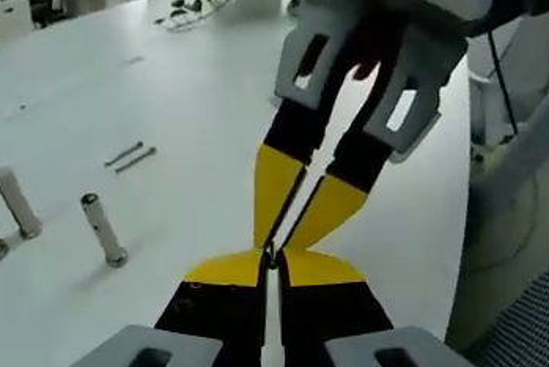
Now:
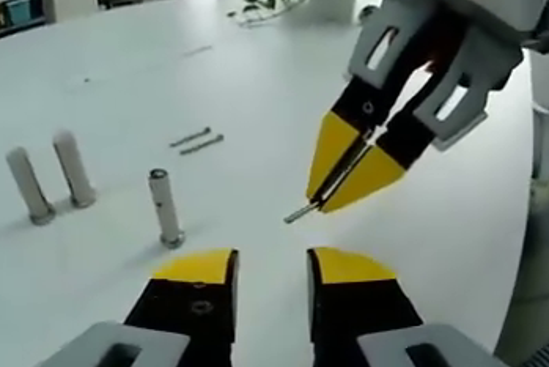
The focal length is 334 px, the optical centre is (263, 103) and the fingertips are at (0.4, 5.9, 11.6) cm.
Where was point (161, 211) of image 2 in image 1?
[99, 233]
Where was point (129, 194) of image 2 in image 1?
[71, 219]
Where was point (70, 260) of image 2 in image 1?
[25, 294]
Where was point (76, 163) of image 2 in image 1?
[18, 196]
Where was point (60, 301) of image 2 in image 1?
[23, 334]
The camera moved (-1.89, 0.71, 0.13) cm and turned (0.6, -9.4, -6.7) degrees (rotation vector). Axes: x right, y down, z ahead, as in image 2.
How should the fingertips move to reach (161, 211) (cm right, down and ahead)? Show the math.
Match in image 1: (99, 233)
Lens distortion: too large to triangulate
Depth ≈ 20.6 cm
Right of the camera ≈ -6.8 cm
Down from the camera ≈ 7.1 cm
Offset = (right, down, depth) - fingertips = (-6.8, 7.1, 20.6) - (0.4, 5.9, 11.6) = (-7.2, 1.2, 9.0) cm
Would the fingertips close on that exact spot? no
